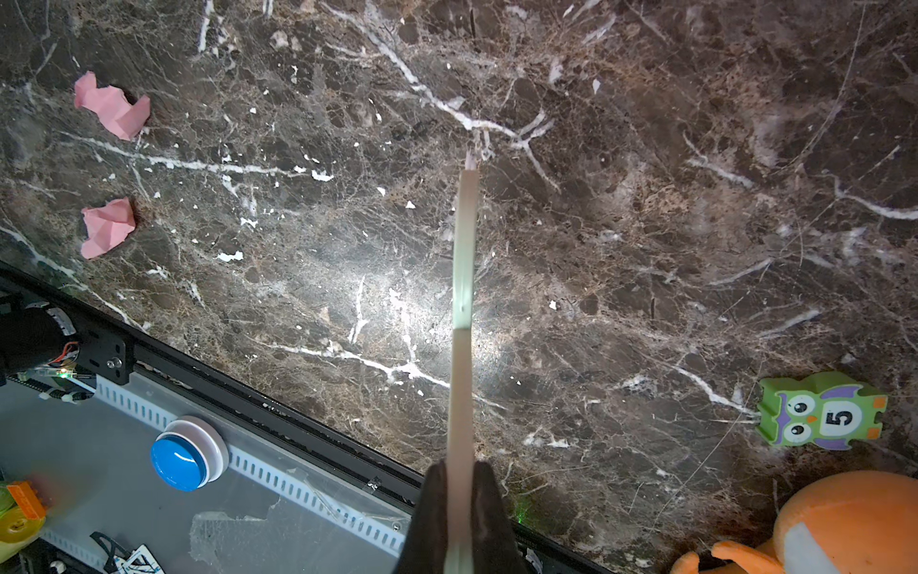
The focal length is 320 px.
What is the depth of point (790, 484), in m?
0.28
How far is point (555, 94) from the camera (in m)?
0.24
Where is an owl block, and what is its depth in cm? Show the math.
Position in the image: (824, 409)
Opposite edges: (820, 446), (824, 372)
Size in the image = √((824 − 820)² + (446 − 372)²) = 74 px
Physical size ≈ 5.5 cm
Depth = focal length × physical size ÷ size in the image = 320 × 5.5 ÷ 74 = 23.8 cm
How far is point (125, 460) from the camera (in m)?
0.46
